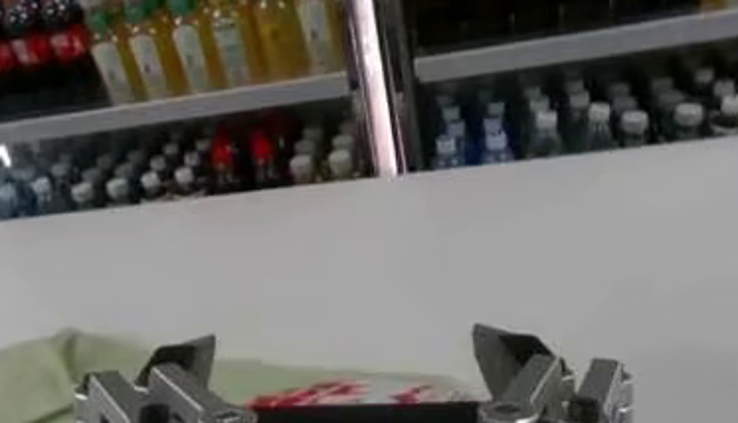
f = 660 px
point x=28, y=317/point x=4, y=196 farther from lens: Point x=4, y=196.
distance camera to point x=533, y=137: 1090 millimetres.
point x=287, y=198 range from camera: 543 millimetres.
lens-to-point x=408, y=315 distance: 391 millimetres.
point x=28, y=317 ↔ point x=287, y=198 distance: 215 millimetres.
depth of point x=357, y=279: 432 millimetres.
